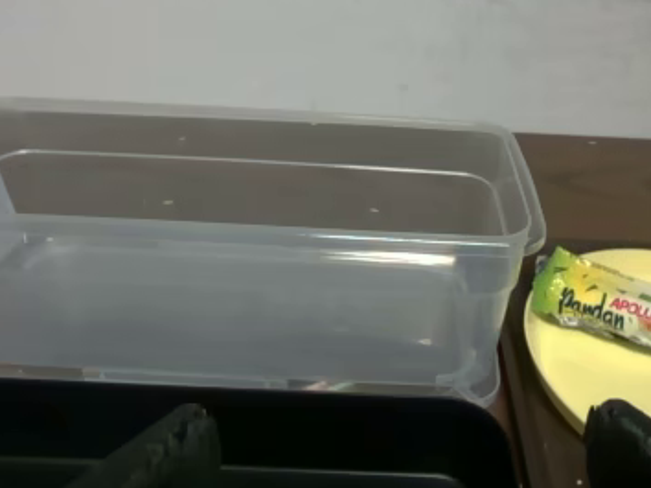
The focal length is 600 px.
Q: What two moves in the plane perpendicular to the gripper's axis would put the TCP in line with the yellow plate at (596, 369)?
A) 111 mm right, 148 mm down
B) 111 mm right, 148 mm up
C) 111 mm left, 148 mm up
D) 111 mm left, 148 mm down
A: A)
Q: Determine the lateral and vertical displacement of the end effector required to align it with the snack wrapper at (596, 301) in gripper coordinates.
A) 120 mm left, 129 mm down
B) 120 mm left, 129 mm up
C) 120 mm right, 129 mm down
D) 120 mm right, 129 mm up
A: C)
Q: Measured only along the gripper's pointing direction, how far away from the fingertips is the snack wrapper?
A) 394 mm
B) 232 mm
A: B)
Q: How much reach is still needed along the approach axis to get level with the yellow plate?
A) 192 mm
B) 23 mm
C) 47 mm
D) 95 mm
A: A)
